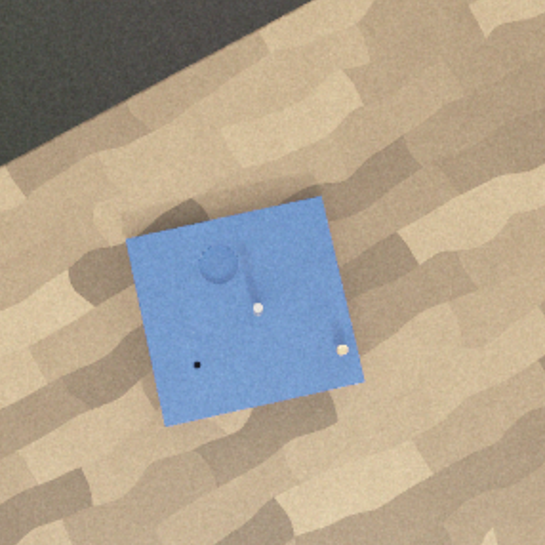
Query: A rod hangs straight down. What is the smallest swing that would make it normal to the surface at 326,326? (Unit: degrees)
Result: 0
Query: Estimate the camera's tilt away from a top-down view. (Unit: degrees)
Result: 6
